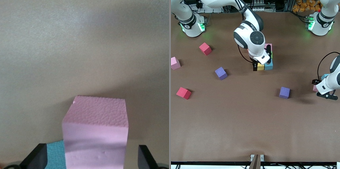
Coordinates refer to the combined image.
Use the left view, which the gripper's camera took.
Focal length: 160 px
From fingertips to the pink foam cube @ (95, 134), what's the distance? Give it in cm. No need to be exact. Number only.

4

